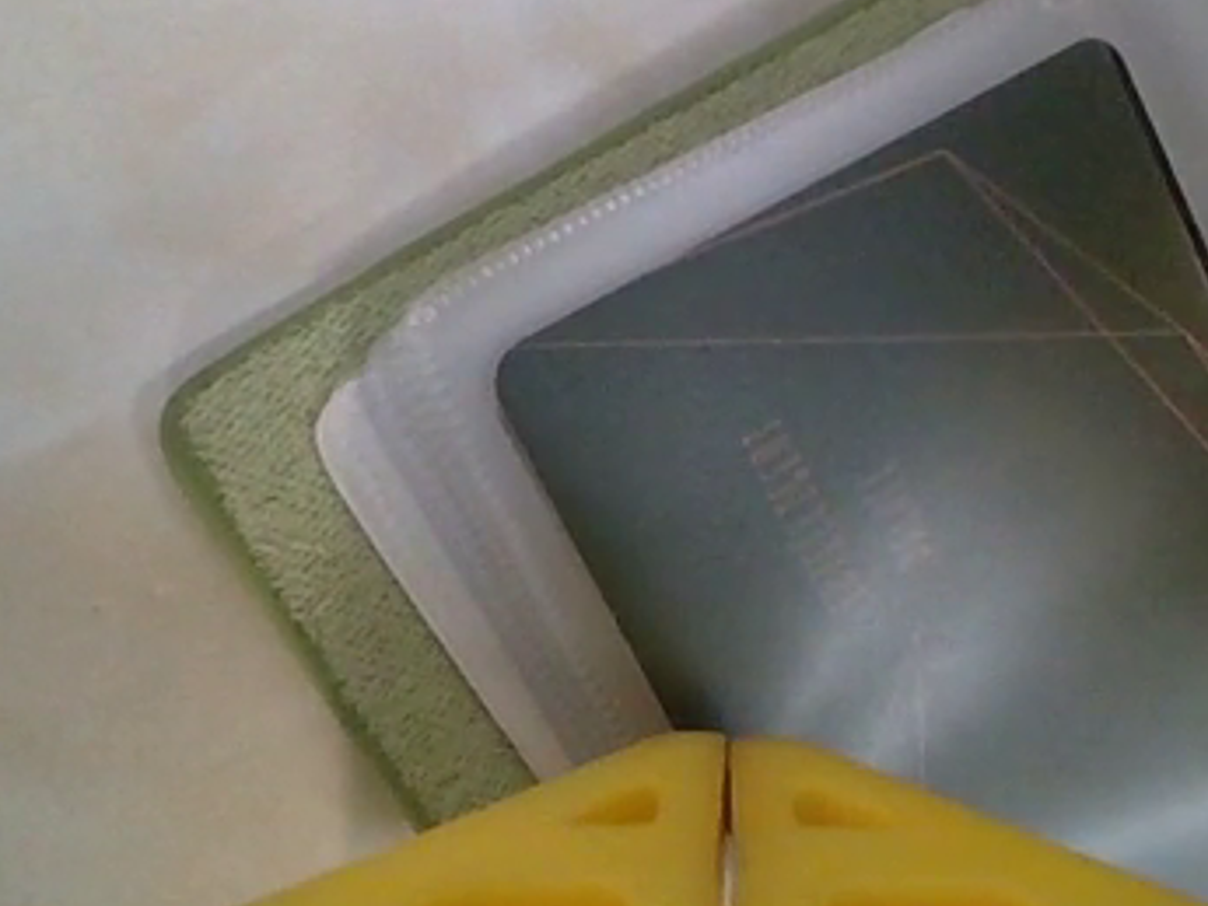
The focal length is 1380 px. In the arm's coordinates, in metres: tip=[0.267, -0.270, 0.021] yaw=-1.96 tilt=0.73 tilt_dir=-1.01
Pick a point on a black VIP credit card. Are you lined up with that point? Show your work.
Black VIP credit card: pixel (922, 477)
Going straight down, the gripper lands at: (677, 784)
Offset right in the image ~ 0.017 m
Offset up in the image ~ 0.022 m
Image right, in the arm's axes = (cos(yaw), sin(yaw)) = (cos(-1.96), sin(-1.96)) = (-0.379, -0.925)
Image up, in the arm's axes = (-sin(yaw), cos(yaw)) = (0.925, -0.379)
Move = offset right * image right + offset up * image up = 0.017 * (-0.379, -0.925) + 0.022 * (0.925, -0.379) = (0.014, -0.024) m
Goal = tip + move = (0.267, -0.270) + (0.014, -0.024) = (0.281, -0.294) m
Length of the move = sqrt(0.014**2 + (-0.024)**2) = 0.028 m
Lined up (within 0.02 m)? 0.028 >= 0.02, so no
